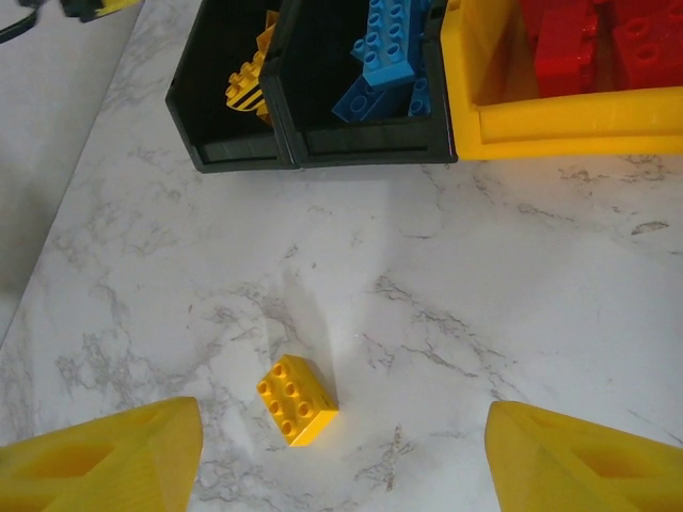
Which is the more distant of the loose yellow brick and the yellow bin? Format: JSON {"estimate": "loose yellow brick"}
Calculate the distance from the loose yellow brick at pixel (x=297, y=398) to the yellow bin at pixel (x=566, y=116). Give it in metres. Format: JSON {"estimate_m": 0.214}
How long do you think the loose yellow brick is, in metres? Format: JSON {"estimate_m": 0.051}
What would you say the width of the loose yellow brick is, in metres? Format: JSON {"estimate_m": 0.035}
